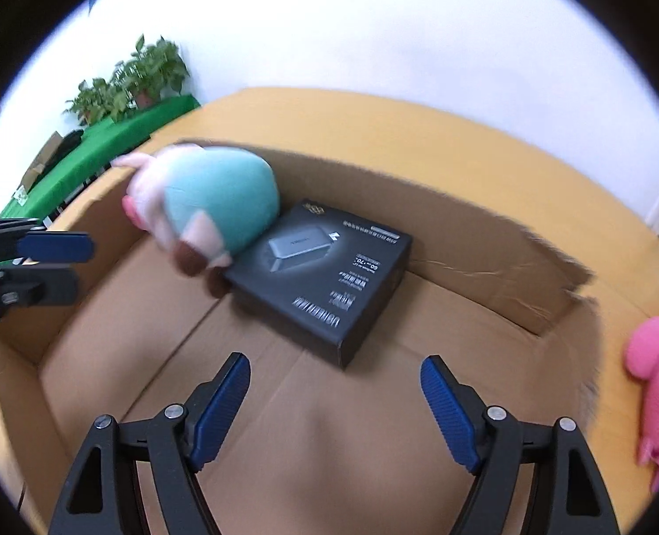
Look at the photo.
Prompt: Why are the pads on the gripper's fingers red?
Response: They're blue, not red.

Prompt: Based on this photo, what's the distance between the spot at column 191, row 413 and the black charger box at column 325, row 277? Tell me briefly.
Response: Straight line: 11.9 cm.

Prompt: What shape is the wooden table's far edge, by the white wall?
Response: The far edge of the table is curved.

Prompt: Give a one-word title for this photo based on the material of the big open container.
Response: Cardboard

